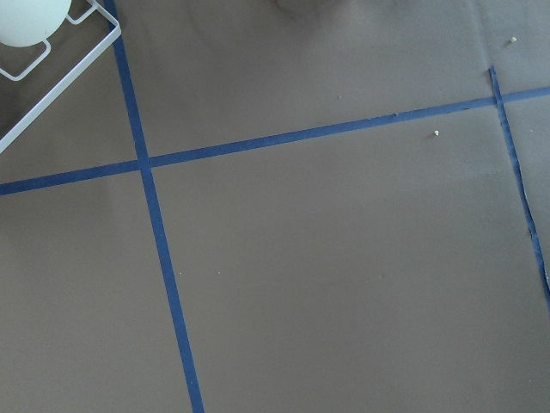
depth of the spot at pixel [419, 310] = 42.1 centimetres
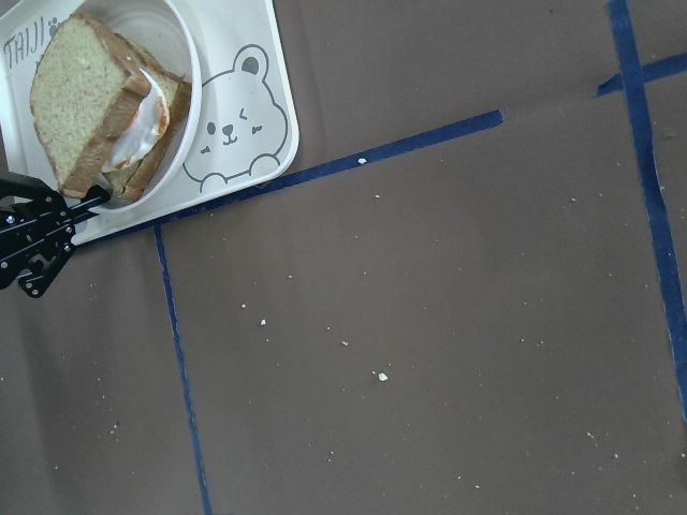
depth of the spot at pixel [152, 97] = 40.7 centimetres
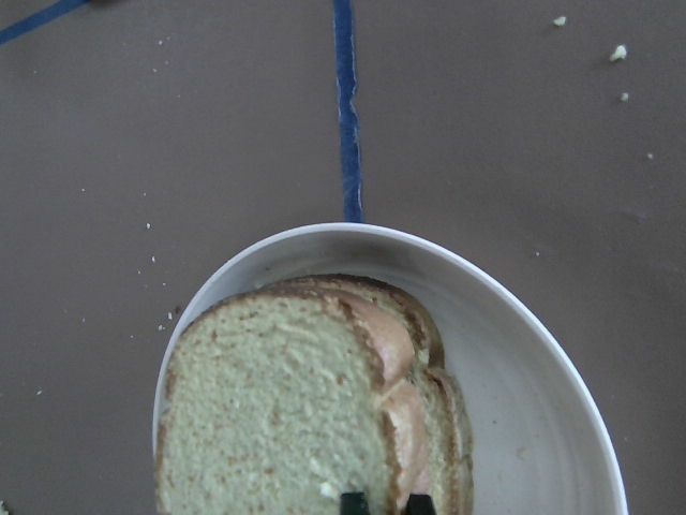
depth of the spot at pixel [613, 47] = 17.3 centimetres
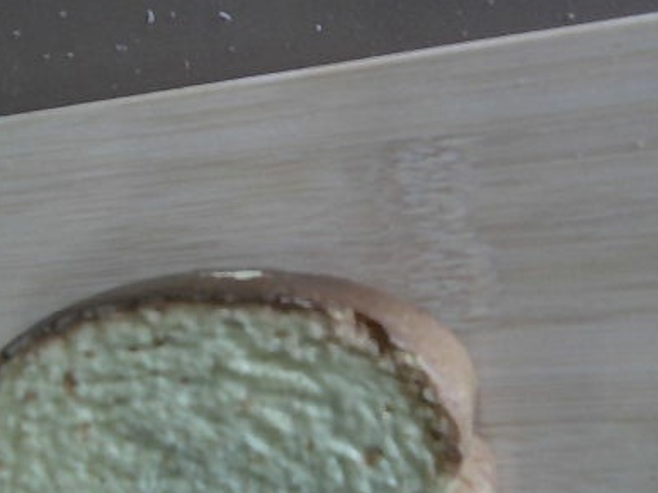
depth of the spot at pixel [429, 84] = 15.2 centimetres
